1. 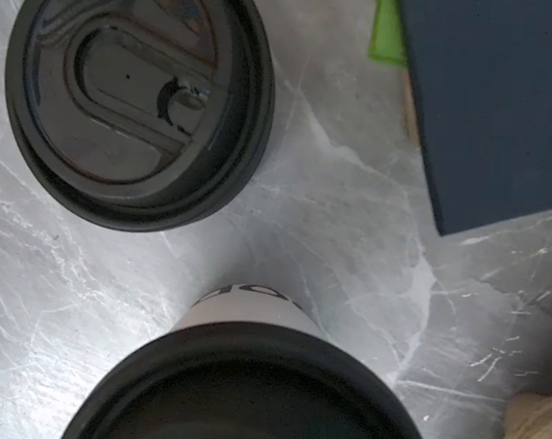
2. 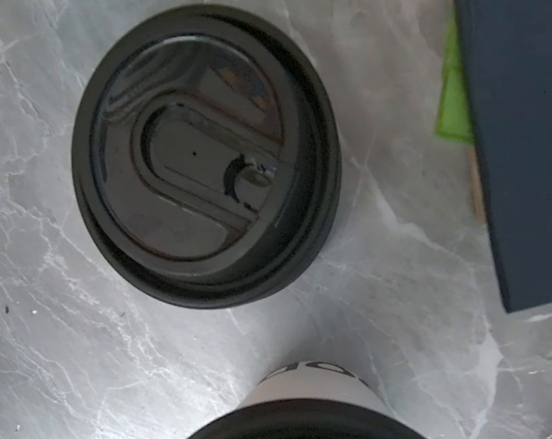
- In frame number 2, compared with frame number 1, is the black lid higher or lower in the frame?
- Lower
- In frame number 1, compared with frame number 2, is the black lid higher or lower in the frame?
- Higher
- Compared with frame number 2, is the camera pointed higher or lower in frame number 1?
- Lower
